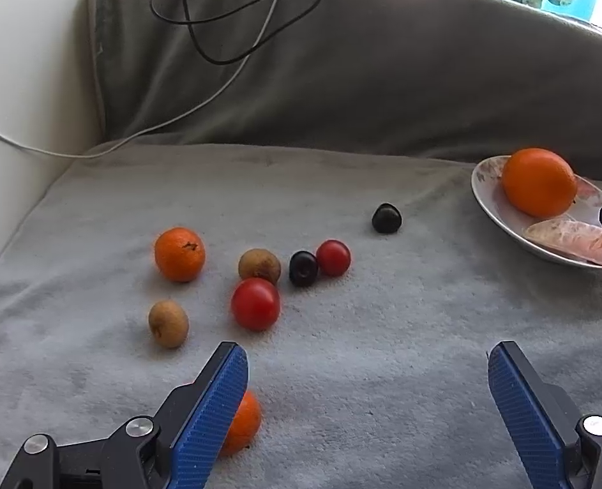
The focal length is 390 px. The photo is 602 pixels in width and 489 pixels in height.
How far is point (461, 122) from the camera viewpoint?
417mm

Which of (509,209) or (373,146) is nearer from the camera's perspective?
(509,209)

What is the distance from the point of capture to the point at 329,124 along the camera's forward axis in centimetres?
42.7

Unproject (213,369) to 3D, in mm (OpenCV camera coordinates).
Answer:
(-24, 33, 101)

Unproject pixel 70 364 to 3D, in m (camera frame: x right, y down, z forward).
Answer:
(-0.146, 0.072, 0.206)

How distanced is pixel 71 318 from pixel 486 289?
0.30 meters

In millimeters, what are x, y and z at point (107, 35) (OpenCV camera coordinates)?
(-225, -226, 354)

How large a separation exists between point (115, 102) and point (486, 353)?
46.2cm

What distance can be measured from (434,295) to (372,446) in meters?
0.12

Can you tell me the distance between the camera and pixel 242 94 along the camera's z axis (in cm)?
41.5

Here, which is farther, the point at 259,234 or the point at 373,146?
the point at 373,146

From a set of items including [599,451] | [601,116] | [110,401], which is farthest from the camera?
[601,116]

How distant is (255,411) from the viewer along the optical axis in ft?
0.58

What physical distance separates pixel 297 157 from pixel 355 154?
62 mm

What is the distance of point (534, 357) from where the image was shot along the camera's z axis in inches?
8.38

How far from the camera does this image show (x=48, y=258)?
0.903ft

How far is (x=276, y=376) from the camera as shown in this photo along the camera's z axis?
212mm

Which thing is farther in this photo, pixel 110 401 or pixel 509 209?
pixel 509 209

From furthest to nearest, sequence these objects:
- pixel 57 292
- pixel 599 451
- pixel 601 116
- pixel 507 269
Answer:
pixel 601 116
pixel 507 269
pixel 57 292
pixel 599 451

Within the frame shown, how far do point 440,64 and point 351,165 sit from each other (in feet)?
0.50

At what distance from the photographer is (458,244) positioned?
306 millimetres

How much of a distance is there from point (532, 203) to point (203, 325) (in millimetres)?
296

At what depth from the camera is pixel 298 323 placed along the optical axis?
24.5cm
